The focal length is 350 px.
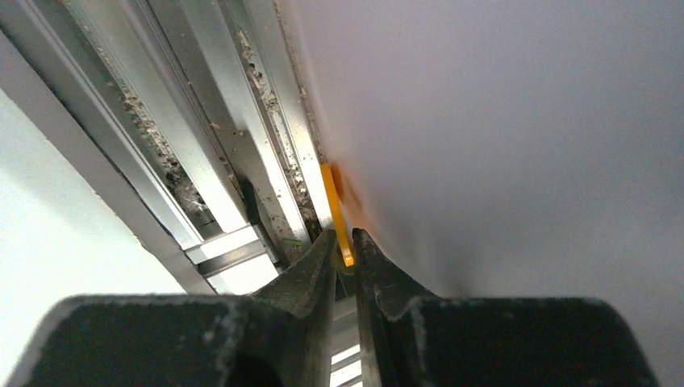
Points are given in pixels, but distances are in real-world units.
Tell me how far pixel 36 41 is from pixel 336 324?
17.6 cm

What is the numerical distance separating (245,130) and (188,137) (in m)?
0.036

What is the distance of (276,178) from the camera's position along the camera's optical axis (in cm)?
16.9

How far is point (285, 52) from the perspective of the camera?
13.9 centimetres

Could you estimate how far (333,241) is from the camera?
0.407ft

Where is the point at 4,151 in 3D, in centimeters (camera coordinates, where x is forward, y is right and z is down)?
(7.9, -7.8, -1.0)

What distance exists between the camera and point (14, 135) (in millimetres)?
78

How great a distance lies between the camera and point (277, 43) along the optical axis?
0.136 m

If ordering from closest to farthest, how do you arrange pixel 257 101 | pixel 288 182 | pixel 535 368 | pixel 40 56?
pixel 535 368
pixel 40 56
pixel 257 101
pixel 288 182

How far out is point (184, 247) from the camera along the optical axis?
0.452ft

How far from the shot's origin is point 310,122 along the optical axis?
162mm

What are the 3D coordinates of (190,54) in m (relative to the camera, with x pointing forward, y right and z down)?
(0.125, -0.056, -0.051)

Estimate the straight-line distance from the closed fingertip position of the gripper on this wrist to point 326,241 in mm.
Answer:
27

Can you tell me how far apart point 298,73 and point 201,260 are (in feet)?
0.289

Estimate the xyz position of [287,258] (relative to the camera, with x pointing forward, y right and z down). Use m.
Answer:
(0.200, -0.033, 0.036)

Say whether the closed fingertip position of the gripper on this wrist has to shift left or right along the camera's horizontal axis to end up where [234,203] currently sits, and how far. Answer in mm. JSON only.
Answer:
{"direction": "left", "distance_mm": 43}

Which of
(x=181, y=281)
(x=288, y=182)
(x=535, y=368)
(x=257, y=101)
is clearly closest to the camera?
(x=535, y=368)

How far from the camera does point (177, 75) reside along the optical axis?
12.1 cm

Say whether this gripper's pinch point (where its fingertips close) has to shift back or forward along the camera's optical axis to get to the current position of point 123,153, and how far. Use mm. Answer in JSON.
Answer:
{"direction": "back", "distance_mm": 40}

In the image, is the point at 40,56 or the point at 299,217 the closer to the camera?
the point at 40,56

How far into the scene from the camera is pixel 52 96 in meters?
0.090

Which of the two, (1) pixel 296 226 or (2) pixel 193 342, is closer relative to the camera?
(2) pixel 193 342

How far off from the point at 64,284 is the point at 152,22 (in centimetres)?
8.8

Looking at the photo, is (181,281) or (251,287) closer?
(181,281)

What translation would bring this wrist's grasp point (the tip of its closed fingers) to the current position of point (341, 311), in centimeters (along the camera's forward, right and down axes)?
(5.4, -0.1, 5.1)

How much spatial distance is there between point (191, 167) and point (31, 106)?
0.048m

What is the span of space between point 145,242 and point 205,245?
0.033 meters
